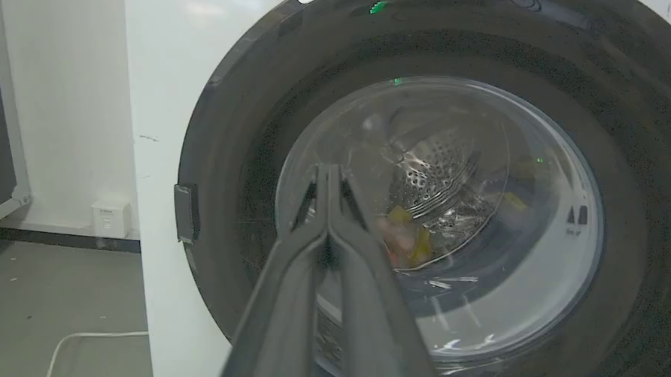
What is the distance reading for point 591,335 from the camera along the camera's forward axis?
15.65 inches

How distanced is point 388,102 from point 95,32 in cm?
83.4

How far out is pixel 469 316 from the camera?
0.468 m

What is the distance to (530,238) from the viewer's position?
17.45 inches

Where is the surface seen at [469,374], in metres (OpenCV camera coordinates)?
(0.151, 0.212, 0.437)

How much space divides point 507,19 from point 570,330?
336 millimetres

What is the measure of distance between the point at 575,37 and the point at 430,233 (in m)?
0.268

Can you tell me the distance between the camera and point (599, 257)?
1.296 ft

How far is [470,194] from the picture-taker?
0.447 metres

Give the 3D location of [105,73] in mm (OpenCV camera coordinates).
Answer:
(-577, -288, 883)

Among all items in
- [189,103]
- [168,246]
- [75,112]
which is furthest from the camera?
[75,112]

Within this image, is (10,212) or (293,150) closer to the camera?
(293,150)

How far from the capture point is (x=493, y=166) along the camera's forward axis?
0.427 m

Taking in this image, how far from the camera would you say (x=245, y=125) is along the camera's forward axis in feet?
1.168

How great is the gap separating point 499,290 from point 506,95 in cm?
24.2

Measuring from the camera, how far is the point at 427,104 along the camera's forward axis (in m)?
0.387

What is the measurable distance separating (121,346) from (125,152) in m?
0.479

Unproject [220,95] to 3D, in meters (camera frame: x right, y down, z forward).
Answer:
(-0.109, -0.087, 0.337)

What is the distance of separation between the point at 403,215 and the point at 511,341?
0.186 m

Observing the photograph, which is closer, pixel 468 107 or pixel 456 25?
pixel 456 25

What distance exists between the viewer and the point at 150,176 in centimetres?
39.3

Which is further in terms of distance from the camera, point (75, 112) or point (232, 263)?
point (75, 112)

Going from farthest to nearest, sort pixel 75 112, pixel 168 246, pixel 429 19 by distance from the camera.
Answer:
pixel 75 112, pixel 168 246, pixel 429 19
